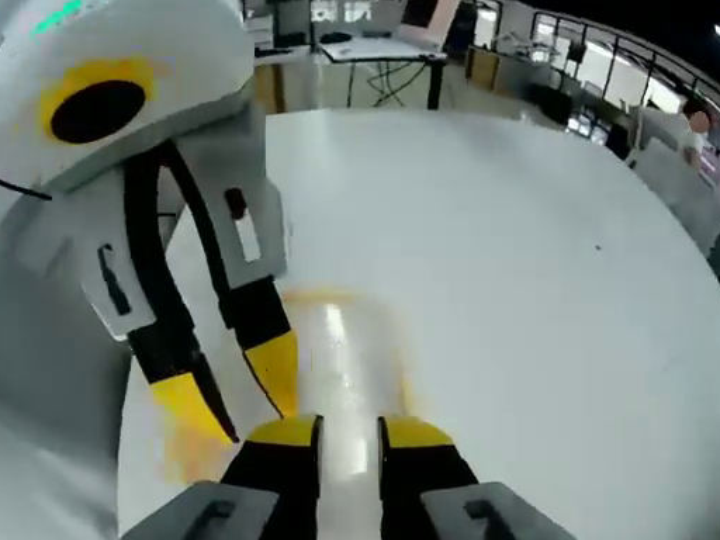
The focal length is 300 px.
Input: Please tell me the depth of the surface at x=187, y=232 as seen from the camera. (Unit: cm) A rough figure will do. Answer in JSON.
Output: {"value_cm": 33}
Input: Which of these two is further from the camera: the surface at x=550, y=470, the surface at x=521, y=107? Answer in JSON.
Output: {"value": "surface at x=521, y=107"}
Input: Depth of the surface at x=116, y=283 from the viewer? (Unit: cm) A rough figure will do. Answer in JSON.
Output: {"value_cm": 8}
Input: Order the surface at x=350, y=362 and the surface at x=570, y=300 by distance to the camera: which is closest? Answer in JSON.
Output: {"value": "surface at x=350, y=362"}
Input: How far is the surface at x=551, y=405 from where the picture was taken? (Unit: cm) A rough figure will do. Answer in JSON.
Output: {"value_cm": 20}
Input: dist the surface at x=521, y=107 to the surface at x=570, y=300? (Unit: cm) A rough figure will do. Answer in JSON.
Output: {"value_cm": 481}
